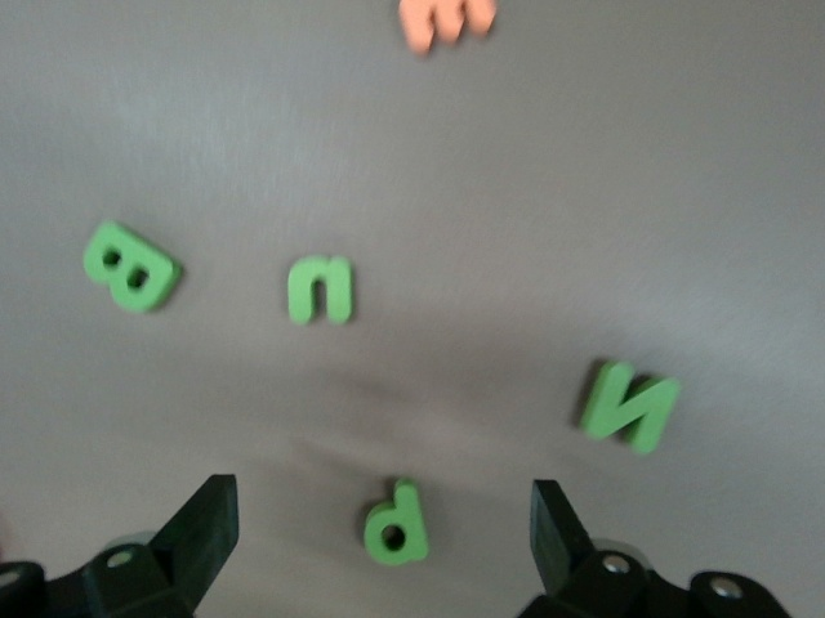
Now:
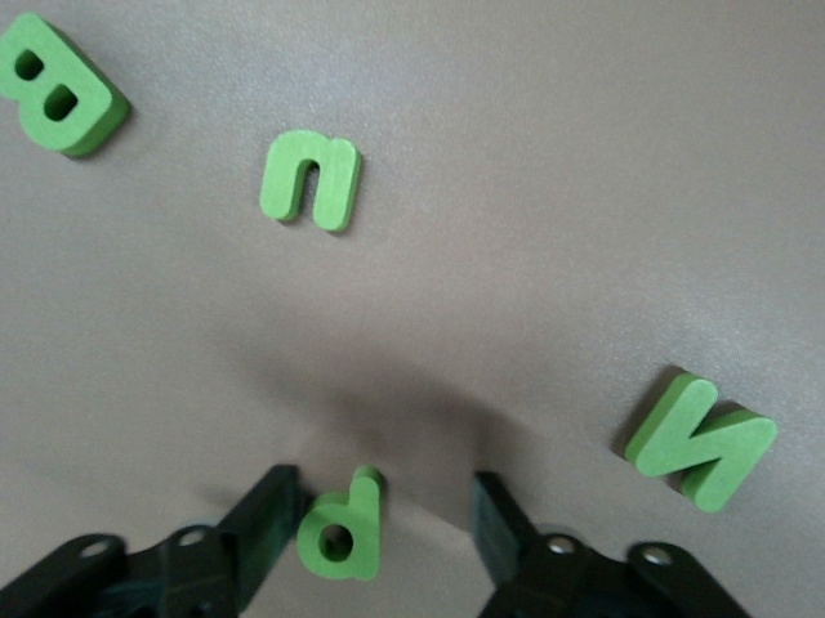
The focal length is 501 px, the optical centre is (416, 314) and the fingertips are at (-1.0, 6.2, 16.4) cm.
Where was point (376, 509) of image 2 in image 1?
[418, 508]
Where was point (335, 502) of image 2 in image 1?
[386, 508]
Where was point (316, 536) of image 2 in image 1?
[378, 535]
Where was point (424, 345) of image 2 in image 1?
[423, 384]
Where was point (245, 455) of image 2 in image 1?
[313, 491]
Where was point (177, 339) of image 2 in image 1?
[246, 421]
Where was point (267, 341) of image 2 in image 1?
[312, 408]
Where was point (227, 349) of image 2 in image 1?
[284, 420]
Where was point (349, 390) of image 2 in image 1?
[379, 428]
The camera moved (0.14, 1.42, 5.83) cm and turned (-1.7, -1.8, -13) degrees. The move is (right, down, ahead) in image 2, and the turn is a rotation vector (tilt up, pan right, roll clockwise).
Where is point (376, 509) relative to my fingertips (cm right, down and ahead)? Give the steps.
Same point in image 1: (418, 508)
Lens distortion: small
With the camera's turn undone = (418, 508) rotated by (1.7, 1.8, 13) degrees = (392, 488)
Parallax in y = 488 − 509 = -21 px
Pixels from centre = 488 − 314 = 174 px
Depth = (focal length × move down − pixels from centre × move ahead) ÷ parallax = (501 × 1.42 − 174 × 5.83) ÷ (-21) = (711.42 − 1014.42) ÷ (-21) = -303 ÷ (-21) = 14.4 cm
Right of the camera = (x − centre x) × depth ÷ focal length = (376 − 416) × 14.4 ÷ 501 = -1.1 cm
Down from the camera = (y − centre y) × depth ÷ focal length = (509 − 314) × 14.4 ÷ 501 = 5.6 cm
From the fingertips = (right, down, depth) − fingertips = (-1.1, 5.6, 14.4) − (-1.0, 6.2, 16.4) = (-0.1, -0.6, -2.0) cm
If I closed now, would that point be between the fingertips? yes
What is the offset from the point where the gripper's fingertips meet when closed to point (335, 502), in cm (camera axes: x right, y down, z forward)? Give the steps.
Same point in image 1: (386, 508)
Lens distortion: small
With the camera's turn undone = (386, 508) rotated by (1.7, 1.8, 13) degrees = (361, 481)
Parallax in x = 361 − 335 = 26 px
Pixels from centre = 361 − 416 = -55 px
Depth = (focal length × move right − pixels from centre × move ahead) ÷ parallax = (501 × 0.14 − (-55) × 5.83) ÷ 26 = (70.14 − (-320.65)) ÷ 26 = 390.79 ÷ 26 = 15.0 cm
Right of the camera = (x − centre x) × depth ÷ focal length = (335 − 416) × 15.0 ÷ 501 = -2.4 cm
Down from the camera = (y − centre y) × depth ÷ focal length = (502 − 314) × 15.0 ÷ 501 = 5.6 cm
From the fingertips = (right, down, depth) − fingertips = (-2.4, 5.6, 15.0) − (-1.0, 6.2, 16.4) = (-1.4, -0.6, -1.4) cm
If I closed now, would that point be between the fingertips? yes
